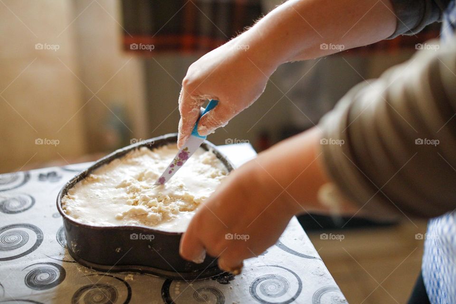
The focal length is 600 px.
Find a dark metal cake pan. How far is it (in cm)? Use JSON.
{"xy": [132, 237], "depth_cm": 72.9}
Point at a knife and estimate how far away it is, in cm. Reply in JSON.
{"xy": [186, 147], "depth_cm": 83.2}
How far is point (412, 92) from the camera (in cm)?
50.9
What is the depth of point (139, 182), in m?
0.861
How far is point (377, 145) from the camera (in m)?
0.516
